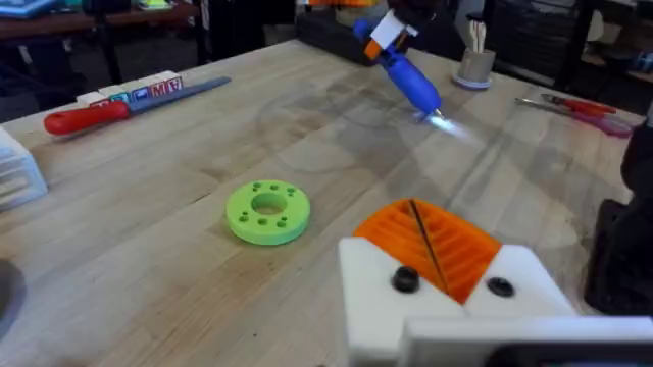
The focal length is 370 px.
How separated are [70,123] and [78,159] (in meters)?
0.06

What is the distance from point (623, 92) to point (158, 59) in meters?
3.05

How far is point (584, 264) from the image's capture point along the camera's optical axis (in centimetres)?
39.6

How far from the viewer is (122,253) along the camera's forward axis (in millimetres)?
352

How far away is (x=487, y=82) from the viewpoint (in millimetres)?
767

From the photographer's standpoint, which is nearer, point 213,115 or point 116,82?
point 213,115

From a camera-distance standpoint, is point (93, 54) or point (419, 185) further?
point (93, 54)

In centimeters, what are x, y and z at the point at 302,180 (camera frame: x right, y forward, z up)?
(-2.7, 46.7, 0.8)

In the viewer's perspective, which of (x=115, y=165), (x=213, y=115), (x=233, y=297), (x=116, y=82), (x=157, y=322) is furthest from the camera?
(x=116, y=82)

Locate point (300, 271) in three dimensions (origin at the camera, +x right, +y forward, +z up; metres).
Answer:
(-0.022, 0.354, -0.080)

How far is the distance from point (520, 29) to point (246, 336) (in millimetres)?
1653

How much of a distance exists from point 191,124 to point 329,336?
38.5cm

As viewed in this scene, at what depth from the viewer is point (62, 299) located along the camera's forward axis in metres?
0.31

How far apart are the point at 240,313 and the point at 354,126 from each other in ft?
1.20

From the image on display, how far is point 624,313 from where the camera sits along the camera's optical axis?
337mm

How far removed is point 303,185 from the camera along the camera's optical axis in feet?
1.51

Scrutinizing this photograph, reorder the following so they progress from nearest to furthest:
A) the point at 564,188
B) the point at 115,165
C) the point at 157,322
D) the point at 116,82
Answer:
the point at 157,322
the point at 115,165
the point at 564,188
the point at 116,82

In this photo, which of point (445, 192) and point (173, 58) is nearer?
point (445, 192)

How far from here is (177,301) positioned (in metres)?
0.32

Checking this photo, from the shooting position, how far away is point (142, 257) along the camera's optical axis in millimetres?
350

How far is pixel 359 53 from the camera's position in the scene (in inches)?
31.51

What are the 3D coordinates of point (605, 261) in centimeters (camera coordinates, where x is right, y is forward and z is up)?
(27.6, 36.3, -7.3)

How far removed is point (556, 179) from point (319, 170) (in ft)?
1.10
